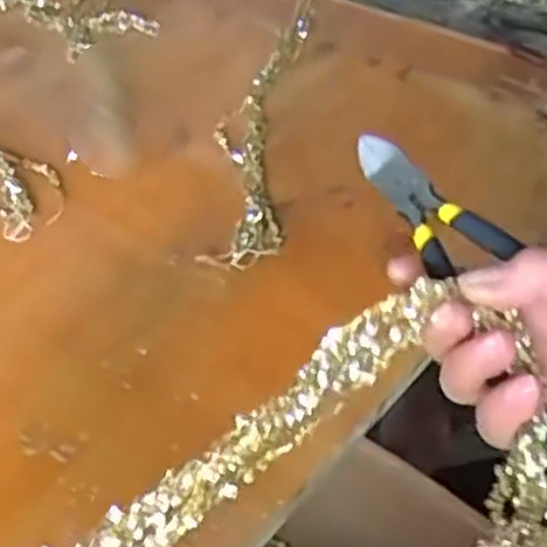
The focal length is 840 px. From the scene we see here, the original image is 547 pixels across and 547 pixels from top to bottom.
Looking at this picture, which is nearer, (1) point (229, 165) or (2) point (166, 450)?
(2) point (166, 450)

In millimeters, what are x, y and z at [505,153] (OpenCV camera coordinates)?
(176, -91, 638)

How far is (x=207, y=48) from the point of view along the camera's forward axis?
76.7cm

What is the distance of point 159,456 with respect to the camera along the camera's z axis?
1.548 ft

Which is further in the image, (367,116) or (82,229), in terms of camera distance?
(367,116)

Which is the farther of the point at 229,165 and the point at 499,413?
the point at 229,165

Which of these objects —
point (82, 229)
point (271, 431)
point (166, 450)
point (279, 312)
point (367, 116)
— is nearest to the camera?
point (271, 431)

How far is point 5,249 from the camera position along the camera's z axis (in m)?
0.605

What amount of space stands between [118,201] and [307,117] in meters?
0.169

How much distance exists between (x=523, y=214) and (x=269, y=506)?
303 mm

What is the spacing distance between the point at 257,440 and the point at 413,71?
48.7 cm

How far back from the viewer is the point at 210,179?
632mm

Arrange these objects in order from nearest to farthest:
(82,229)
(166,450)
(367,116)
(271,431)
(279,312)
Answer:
(271,431), (166,450), (279,312), (82,229), (367,116)

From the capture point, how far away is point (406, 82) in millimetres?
714

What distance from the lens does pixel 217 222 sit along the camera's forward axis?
594mm

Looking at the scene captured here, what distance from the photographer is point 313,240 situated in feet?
1.909

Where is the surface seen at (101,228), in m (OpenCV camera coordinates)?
(-0.126, -0.033, 0.612)

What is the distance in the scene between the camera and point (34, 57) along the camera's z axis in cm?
78.3

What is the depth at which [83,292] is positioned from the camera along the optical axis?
0.565m

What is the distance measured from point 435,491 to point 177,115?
0.419 meters

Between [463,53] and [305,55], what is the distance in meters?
0.138

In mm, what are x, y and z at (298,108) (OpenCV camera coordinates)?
(21, -136, 688)

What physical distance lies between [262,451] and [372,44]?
20.65 inches
